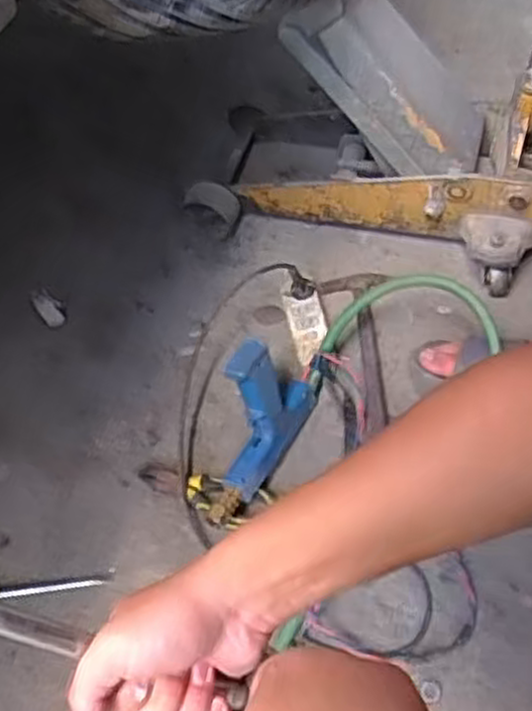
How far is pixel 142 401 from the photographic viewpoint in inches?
43.80

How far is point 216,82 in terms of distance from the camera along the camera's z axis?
1380 mm

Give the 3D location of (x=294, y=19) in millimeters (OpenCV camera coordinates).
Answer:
(35, -427, 917)

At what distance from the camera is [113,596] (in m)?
0.967

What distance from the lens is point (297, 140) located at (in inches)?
52.20

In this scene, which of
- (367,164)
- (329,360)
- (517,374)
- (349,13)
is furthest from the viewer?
(367,164)

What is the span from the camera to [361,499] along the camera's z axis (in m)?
0.454

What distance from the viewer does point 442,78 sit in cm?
104.3

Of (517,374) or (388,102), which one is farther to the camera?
(388,102)

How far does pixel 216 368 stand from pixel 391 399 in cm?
25.8

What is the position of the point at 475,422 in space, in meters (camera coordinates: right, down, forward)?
(0.123, 0.039, 0.441)

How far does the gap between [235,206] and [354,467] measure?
0.825 meters

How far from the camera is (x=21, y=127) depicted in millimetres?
1319

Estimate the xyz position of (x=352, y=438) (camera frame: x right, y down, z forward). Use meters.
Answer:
(0.116, 0.108, 1.012)

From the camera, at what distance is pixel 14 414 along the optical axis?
1.146m

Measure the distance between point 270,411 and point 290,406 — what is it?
2.59 inches

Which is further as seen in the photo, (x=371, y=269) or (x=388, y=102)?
(x=371, y=269)

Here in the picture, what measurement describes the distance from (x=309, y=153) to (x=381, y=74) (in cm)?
38.5

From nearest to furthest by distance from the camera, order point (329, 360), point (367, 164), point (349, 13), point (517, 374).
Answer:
point (517, 374), point (349, 13), point (329, 360), point (367, 164)

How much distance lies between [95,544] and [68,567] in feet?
0.126

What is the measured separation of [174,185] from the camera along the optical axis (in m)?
1.391

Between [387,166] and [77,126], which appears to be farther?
[77,126]

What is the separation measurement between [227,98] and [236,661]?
1125mm
